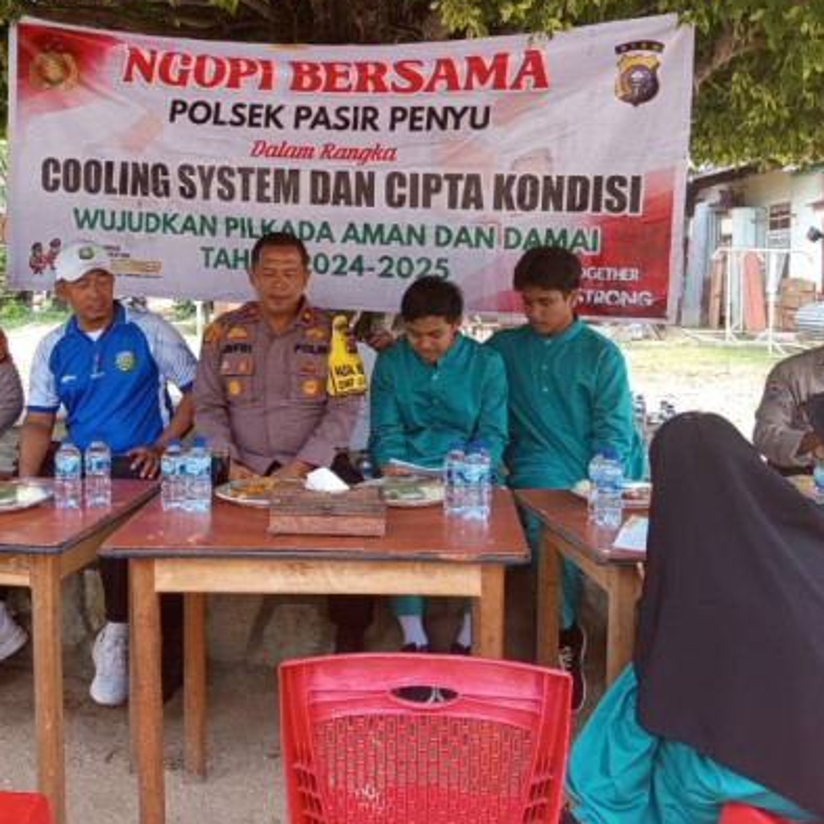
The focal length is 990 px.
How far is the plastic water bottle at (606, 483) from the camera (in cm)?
303.3
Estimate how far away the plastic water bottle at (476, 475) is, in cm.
302.3
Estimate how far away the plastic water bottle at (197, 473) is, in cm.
301.6
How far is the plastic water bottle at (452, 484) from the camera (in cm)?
302.3
